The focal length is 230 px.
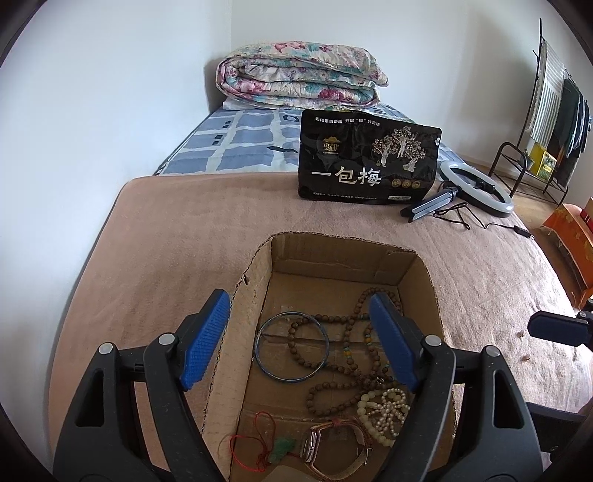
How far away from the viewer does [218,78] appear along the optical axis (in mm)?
716

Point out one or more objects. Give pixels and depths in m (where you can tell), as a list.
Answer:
- box floor among beads [335,344]: 0.200 m
- bangle [291,347]
- black bag [367,158]: 0.326 m

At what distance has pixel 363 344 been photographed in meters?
0.200

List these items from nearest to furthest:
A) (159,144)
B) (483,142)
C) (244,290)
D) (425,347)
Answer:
(425,347), (244,290), (159,144), (483,142)

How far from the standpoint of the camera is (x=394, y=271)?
0.237m

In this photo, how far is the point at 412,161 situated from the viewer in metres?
0.326

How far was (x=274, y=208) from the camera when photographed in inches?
13.85

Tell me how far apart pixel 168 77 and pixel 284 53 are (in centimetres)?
47.1

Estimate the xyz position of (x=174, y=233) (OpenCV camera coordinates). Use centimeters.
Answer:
(-17.8, -0.1, 29.8)

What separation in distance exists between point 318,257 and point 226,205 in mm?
185

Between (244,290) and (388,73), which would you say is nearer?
(244,290)

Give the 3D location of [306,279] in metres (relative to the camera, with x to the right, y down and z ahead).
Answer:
(0.011, 0.051, 0.256)

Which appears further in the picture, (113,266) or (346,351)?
(113,266)

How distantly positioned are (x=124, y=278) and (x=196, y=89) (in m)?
0.734

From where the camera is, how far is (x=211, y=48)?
688 mm

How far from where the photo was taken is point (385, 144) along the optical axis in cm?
31.1

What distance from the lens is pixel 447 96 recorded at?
119.3 cm

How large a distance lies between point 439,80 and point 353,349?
179.2cm
